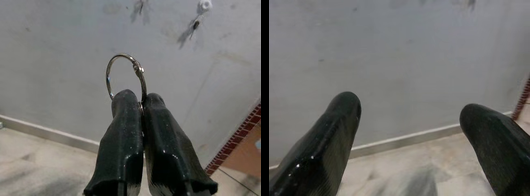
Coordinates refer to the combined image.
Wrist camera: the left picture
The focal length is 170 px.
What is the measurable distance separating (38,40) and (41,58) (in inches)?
3.49

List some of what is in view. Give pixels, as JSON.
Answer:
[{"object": "silver key ring", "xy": [124, 77]}]

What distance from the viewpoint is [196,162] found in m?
0.061

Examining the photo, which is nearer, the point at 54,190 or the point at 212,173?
the point at 54,190

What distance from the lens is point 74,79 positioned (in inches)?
34.98

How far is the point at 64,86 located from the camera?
911mm

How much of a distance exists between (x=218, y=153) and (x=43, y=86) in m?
1.117

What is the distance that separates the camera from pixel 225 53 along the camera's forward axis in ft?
2.577

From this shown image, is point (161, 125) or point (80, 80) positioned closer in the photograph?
point (161, 125)

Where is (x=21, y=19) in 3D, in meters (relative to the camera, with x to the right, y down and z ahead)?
(-0.533, -0.379, 0.809)

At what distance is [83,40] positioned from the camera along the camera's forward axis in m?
0.811

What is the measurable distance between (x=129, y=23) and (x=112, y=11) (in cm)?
9.2

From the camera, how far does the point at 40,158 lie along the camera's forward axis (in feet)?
3.169

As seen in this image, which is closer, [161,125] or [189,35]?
[161,125]

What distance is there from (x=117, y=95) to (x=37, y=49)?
91.4 cm

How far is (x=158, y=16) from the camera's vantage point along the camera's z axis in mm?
724

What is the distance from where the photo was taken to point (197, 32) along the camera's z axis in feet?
2.440

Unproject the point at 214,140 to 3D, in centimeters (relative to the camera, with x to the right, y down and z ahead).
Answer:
(51.6, 26.5, 99.8)
